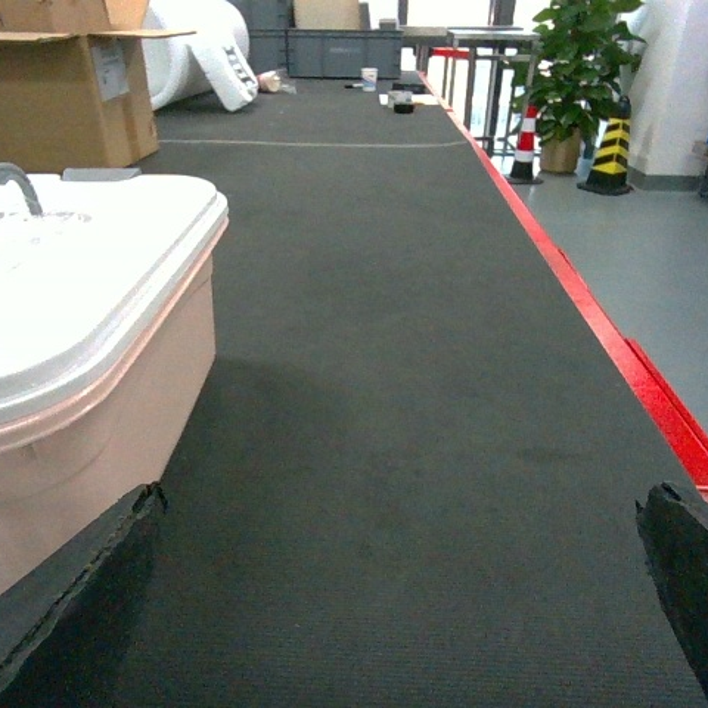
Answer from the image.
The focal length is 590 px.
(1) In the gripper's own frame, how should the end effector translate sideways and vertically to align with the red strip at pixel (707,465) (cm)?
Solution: 26.0 right and 21.5 down
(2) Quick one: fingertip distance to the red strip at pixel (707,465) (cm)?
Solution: 43.3
